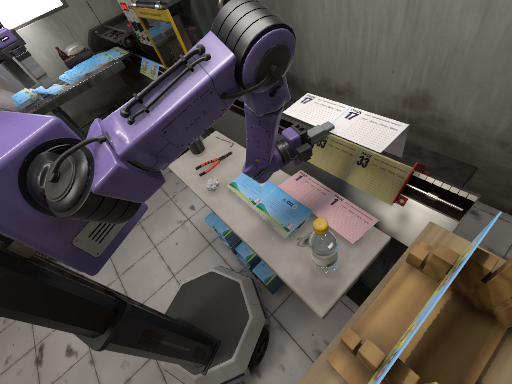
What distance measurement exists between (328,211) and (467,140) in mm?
963

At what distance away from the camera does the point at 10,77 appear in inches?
79.62

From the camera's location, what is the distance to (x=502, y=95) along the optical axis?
3.292 ft

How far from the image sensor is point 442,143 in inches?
52.05

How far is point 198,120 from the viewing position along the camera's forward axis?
0.336m

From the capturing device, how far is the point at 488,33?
36.10 inches

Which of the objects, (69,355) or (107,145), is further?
(69,355)

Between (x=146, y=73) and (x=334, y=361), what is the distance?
208.1 cm

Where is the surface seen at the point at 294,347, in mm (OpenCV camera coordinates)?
(181, 733, 1186)

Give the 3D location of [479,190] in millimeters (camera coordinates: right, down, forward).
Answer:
(1188, -8, 1338)

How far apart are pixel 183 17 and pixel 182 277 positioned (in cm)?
140.4

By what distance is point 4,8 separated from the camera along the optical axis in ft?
6.181

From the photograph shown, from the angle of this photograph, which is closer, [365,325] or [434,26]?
[365,325]

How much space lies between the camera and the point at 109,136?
12.06 inches

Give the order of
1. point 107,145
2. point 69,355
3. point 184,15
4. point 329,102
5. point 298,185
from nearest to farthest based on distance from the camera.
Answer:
point 107,145 < point 329,102 < point 298,185 < point 184,15 < point 69,355

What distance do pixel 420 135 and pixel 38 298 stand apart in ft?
5.500

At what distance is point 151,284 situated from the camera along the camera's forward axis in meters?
1.594

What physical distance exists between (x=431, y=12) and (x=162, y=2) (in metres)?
1.073

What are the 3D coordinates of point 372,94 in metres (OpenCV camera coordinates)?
(0.669, -0.560, 1.445)

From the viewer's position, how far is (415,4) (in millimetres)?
1022

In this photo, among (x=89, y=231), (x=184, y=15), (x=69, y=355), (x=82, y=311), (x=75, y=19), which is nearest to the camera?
(x=89, y=231)

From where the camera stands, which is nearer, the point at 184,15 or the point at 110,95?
the point at 184,15

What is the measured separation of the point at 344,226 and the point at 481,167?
3.386ft
